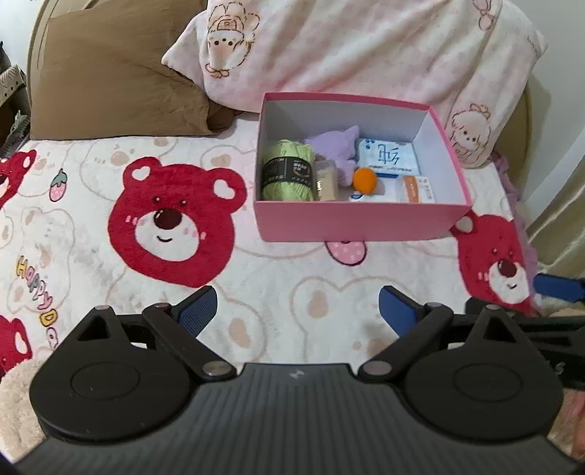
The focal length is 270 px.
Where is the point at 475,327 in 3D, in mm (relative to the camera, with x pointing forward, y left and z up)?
(71, -59, -33)

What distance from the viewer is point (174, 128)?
1.478ft

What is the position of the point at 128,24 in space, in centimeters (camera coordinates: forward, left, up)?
(35.6, 33.8, 40.9)

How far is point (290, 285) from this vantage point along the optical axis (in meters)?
0.36

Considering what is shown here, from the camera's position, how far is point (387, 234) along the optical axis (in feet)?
1.23

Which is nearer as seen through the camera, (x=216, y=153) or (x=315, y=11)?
(x=315, y=11)

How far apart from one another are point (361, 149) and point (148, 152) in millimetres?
392

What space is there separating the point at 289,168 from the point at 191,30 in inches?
12.53

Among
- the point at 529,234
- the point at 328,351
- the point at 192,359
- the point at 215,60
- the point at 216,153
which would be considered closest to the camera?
the point at 192,359

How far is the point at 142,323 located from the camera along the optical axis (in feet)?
0.28

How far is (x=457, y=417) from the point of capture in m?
0.04

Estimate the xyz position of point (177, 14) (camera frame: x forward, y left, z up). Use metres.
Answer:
(0.354, 0.219, 0.393)

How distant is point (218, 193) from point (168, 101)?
210mm

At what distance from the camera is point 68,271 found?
322 mm

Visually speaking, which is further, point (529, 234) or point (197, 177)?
point (529, 234)

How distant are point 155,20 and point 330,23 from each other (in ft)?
1.08

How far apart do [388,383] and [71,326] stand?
16.89 inches

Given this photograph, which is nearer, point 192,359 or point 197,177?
point 192,359

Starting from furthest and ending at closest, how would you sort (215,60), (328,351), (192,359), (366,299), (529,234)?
(529,234) > (215,60) > (366,299) > (328,351) > (192,359)

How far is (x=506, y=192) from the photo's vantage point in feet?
1.45

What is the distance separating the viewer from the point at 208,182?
1.404 ft

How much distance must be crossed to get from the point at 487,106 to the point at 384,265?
1.184ft

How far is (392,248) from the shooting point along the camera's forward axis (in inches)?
15.36
